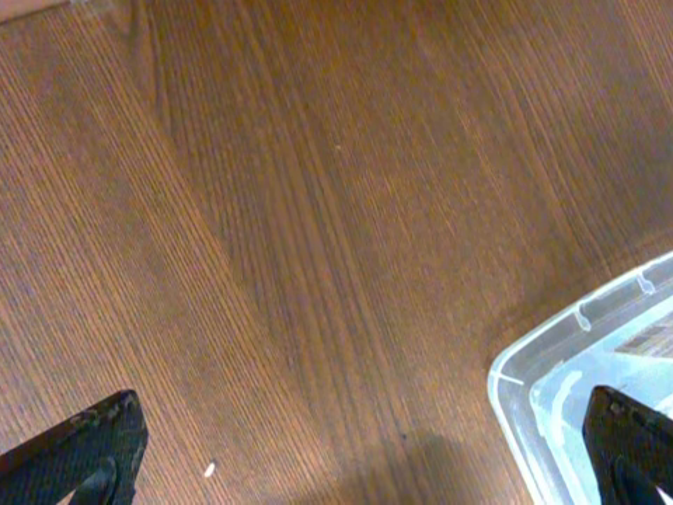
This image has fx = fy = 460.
Looking at this photo, what's the depth of pixel (25, 372) (millimetres)? Number only.
209
Measure the straight-line distance from pixel (25, 372) to pixel (446, 375). Use millimetres. Number only.
197
depth of pixel (511, 159)
Use millimetres. Number only.
251
Please determine how far apart pixel (596, 177) and pixel (199, 401) are. Use millimetres. Number only.
249
What distance separates pixel (404, 272) from the camera (millimetres)? Number only.
237
